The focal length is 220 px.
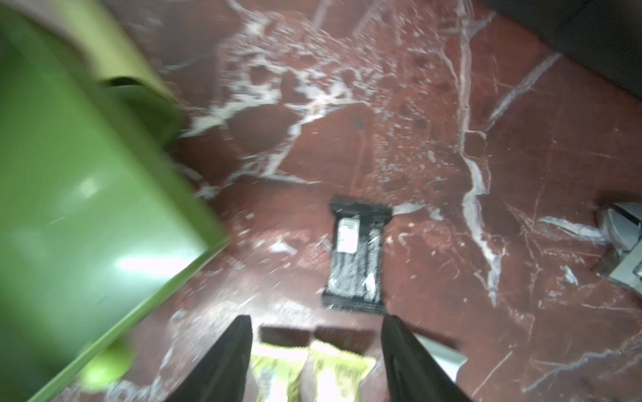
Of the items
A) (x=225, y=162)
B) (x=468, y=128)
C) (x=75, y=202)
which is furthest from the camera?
(x=225, y=162)

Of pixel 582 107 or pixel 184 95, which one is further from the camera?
pixel 184 95

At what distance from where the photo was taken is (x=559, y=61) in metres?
0.184

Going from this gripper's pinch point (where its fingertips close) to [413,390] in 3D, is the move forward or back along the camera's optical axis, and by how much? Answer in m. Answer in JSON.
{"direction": "back", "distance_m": 0.026}

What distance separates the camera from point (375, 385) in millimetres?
193

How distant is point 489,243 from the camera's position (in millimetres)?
186

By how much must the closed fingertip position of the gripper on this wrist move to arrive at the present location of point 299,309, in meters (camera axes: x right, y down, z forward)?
(-0.015, 0.044, 0.111)

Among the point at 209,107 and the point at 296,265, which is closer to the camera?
the point at 296,265

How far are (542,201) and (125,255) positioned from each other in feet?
1.063

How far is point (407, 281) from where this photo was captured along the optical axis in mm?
194

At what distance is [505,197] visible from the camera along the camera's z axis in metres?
0.186

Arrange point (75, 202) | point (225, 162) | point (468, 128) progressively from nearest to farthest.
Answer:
point (75, 202) < point (468, 128) < point (225, 162)

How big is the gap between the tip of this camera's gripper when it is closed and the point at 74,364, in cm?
11.2

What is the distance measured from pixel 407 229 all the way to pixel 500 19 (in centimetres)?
18.6

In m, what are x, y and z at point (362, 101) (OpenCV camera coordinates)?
(0.044, -0.083, 0.208)

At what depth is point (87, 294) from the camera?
0.167 m

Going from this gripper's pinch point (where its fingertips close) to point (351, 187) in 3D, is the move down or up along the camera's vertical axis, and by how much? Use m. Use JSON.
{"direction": "up", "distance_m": 0.060}

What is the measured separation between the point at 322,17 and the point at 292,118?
95mm

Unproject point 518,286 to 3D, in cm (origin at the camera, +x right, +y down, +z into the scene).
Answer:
(16.4, 6.6, 18.1)

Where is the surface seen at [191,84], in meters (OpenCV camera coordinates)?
(-0.130, -0.111, 0.236)

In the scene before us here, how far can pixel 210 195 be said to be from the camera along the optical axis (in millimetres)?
226

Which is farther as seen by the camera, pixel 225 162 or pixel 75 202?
pixel 225 162

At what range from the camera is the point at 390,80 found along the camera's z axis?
0.672 feet

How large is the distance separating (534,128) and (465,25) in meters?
0.100

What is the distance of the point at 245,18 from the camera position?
0.754 ft

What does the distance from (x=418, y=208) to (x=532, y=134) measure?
0.107 meters

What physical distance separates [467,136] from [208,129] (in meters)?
0.242
